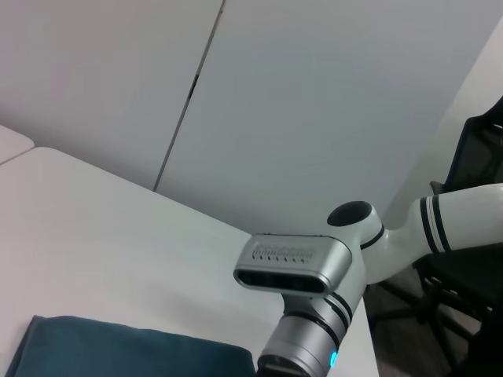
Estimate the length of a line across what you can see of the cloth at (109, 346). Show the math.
Physical size ≈ 23.2 cm
Edge pixels: (19, 346), (236, 346)
Size in pixels = 236 - 19 = 217 px
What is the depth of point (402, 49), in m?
0.738
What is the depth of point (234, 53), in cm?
76.2
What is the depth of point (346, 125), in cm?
79.1
